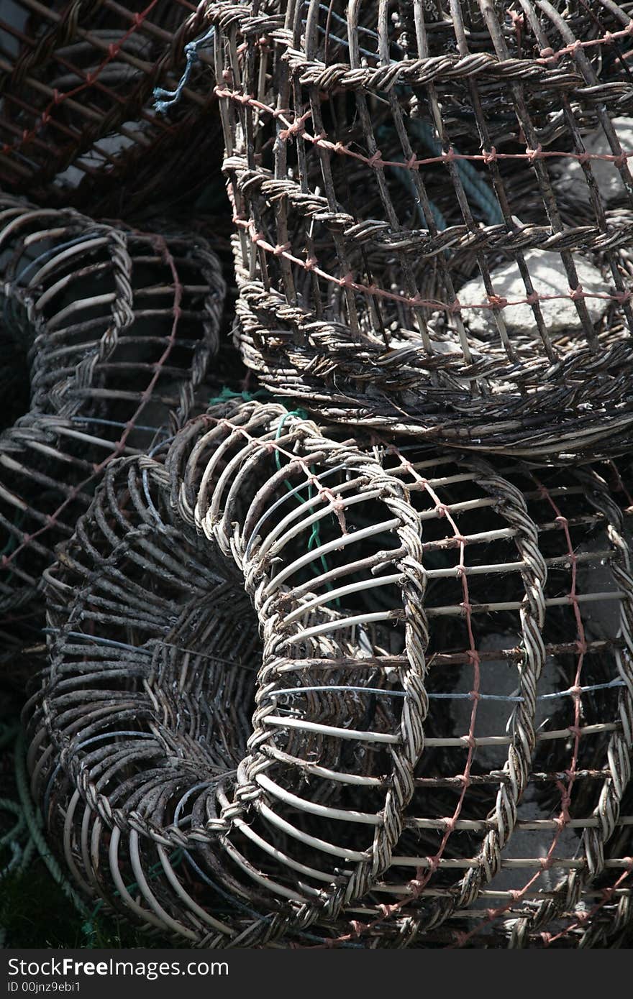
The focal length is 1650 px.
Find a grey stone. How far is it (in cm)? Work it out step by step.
Position in the image: (541, 284)
Edges: (461, 304), (607, 286)
Span in pixels = √((607 - 461)² + (304 - 286)²) = 147 px
Actual span ≈ 15.3 cm
Distance from the camera = focal length · actual span / span in pixels = 1650 · 15.3 / 147 = 171.7 cm
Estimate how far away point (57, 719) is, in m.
1.52
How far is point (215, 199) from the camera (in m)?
1.88
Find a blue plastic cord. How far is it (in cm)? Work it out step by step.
Position in the image: (192, 60)
Edges: (158, 112), (213, 26)
Span in pixels = √((213 - 158)² + (112 - 26)²) = 102 px
Actual span ≈ 10.1 cm
Distance from the camera = focal length · actual span / span in pixels = 1650 · 10.1 / 102 = 163.4 cm
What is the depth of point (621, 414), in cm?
141.7
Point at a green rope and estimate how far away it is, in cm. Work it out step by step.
Position in the image: (289, 486)
Edges: (283, 417), (337, 604)
Span in pixels = √((337 - 283)² + (604 - 417)²) = 195 px
Actual span ≈ 18.1 cm
Distance from the camera = focal length · actual span / span in pixels = 1650 · 18.1 / 195 = 153.2 cm
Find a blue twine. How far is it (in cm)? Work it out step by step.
Position in the image: (464, 172)
Edges: (412, 118), (502, 222)
Span in pixels = √((502 - 412)² + (222 - 118)²) = 138 px
Actual span ≈ 14.9 cm
Distance from the camera = focal length · actual span / span in pixels = 1650 · 14.9 / 138 = 178.2 cm
